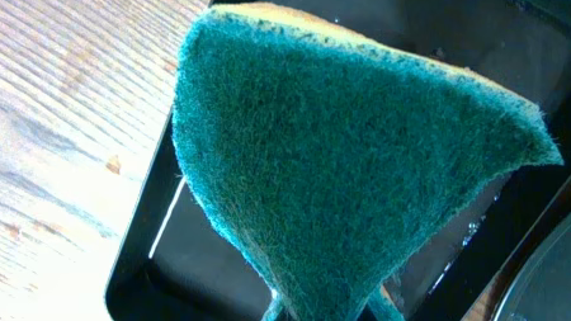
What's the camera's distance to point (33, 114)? Somewhere near 27 centimetres.
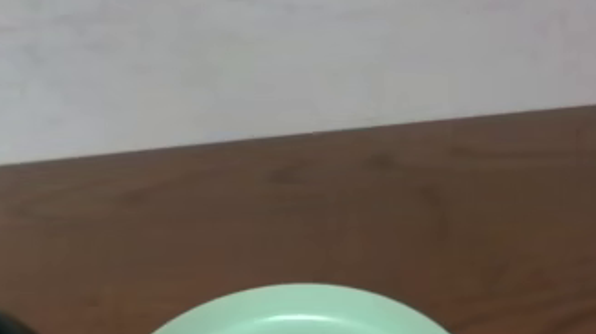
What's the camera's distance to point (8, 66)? Somewhere near 58 centimetres.
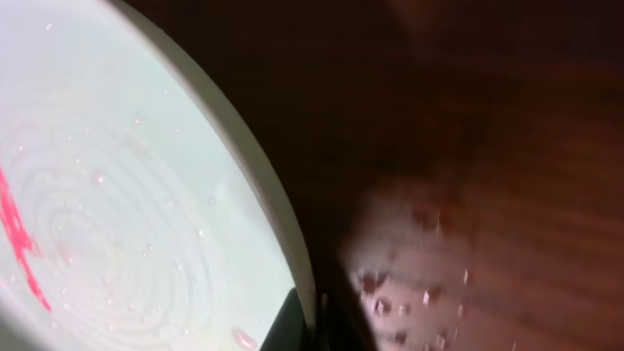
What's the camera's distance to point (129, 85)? Somewhere near 11 centimetres.
